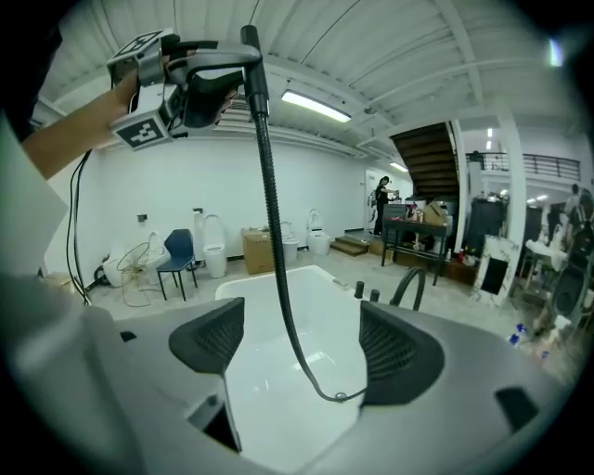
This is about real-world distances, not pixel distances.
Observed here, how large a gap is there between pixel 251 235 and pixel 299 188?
1.603 meters

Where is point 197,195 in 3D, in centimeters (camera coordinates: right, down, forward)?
(-185.1, -74.0, 218.7)

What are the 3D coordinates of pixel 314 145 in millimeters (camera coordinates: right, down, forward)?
(354, -2058, 2852)

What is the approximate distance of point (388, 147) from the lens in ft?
10.050

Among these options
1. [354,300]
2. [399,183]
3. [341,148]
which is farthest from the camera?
[399,183]

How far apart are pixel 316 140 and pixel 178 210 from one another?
3.016m

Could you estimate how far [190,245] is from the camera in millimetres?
1585

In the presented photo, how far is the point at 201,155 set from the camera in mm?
2085

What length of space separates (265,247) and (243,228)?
33.68 inches

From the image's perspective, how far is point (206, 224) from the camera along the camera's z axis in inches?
84.67

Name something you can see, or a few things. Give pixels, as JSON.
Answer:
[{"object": "hose", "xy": [277, 270]}]

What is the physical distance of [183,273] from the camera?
80.71 inches

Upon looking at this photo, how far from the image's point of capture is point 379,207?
10.110 ft

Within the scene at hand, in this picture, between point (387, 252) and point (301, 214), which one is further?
point (301, 214)

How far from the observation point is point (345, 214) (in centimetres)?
376.9

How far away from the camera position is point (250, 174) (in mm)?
2545

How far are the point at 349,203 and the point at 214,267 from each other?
3567 mm

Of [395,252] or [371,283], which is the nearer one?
[371,283]
